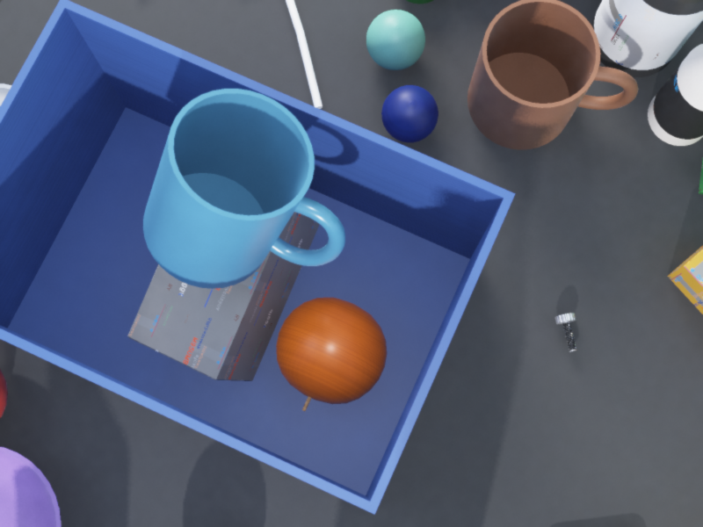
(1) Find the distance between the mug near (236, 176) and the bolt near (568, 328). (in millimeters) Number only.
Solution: 268
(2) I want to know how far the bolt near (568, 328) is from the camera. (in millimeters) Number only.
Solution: 726
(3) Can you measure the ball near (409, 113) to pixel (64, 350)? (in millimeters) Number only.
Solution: 307
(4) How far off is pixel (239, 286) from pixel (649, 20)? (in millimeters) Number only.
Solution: 337
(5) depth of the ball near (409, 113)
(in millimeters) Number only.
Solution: 727
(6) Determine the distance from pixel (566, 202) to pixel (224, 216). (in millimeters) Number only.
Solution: 325
